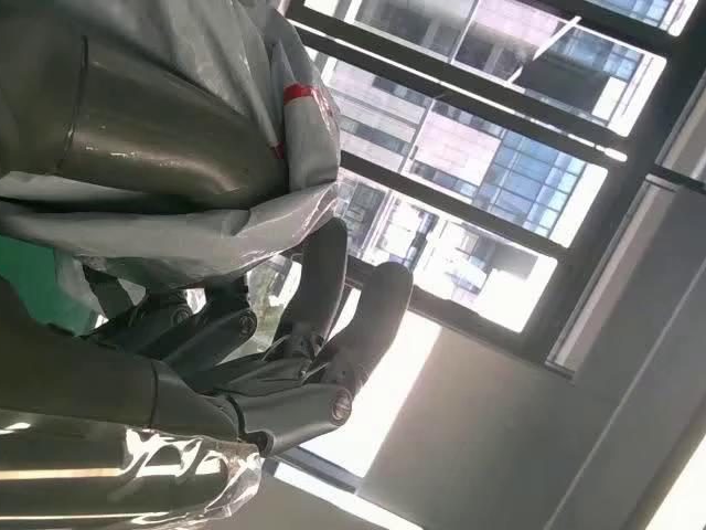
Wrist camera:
<question>Could you work out the distance between the surface at x=489, y=172 and the surface at x=498, y=144? Report lengths in m.</question>
<answer>0.16</answer>
<question>Could you work out the distance between the surface at x=471, y=119 and the surface at x=388, y=63? Report lengths in m.</question>
<answer>0.56</answer>
<question>Could you work out the distance between the surface at x=500, y=194 and the surface at x=412, y=140? Report lengths in m.</question>
<answer>0.56</answer>
<question>What's the distance from my viewpoint to the surface at x=559, y=211? Report lengths in m.</question>
<answer>2.52</answer>
